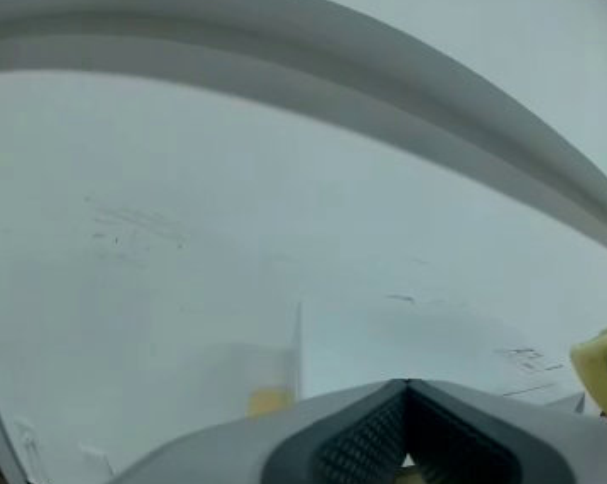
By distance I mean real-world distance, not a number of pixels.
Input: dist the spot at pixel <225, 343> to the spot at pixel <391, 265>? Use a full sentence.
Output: A straight line from the spot at pixel <225, 343> to the spot at pixel <391, 265> would be 404 millimeters long.
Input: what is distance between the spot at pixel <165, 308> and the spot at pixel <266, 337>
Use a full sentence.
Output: The segment joining the spot at pixel <165, 308> and the spot at pixel <266, 337> has a length of 219 millimeters.
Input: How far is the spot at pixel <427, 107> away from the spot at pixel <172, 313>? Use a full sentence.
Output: Measured in 3D, the distance from the spot at pixel <427, 107> to the spot at pixel <172, 313> is 739 millimeters.
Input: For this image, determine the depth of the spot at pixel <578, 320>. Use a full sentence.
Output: The spot at pixel <578, 320> has a depth from the camera of 606 millimeters.
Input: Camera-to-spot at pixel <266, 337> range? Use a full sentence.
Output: Measured from the camera, the spot at pixel <266, 337> is 551 millimeters away.
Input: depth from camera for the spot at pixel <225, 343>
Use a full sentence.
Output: Along the camera's viewing axis, the spot at pixel <225, 343> is 548 millimeters out.
